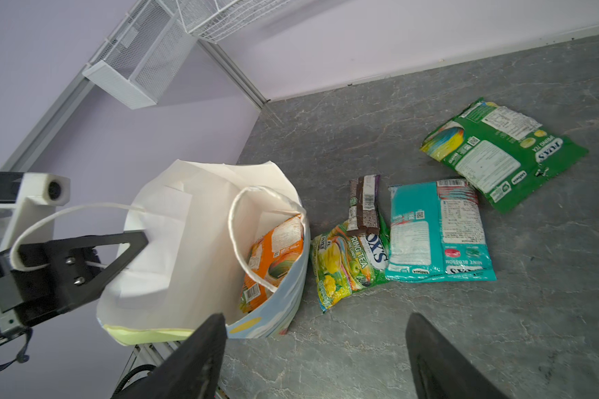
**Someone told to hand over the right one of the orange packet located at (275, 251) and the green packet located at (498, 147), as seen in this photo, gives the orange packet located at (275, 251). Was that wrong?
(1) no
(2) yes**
2

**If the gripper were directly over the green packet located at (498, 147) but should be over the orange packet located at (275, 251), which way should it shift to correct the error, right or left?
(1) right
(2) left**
2

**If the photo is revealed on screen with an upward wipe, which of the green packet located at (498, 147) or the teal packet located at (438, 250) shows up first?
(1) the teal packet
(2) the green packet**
1

